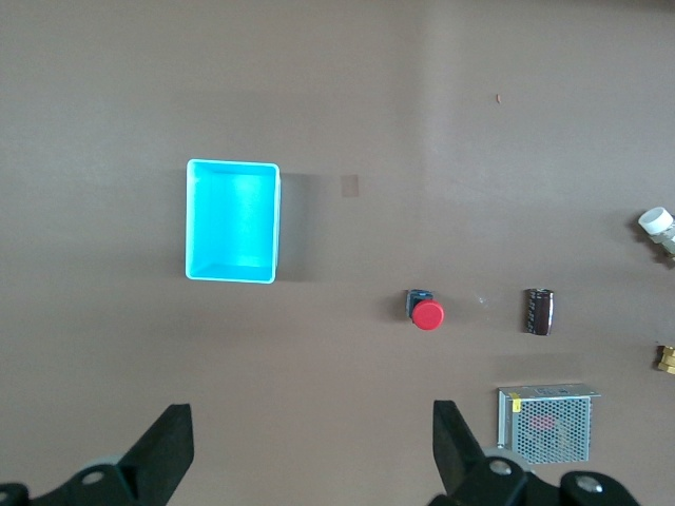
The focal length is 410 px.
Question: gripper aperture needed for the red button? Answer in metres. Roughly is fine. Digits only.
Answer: 0.04

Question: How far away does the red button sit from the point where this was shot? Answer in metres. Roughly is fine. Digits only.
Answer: 0.50

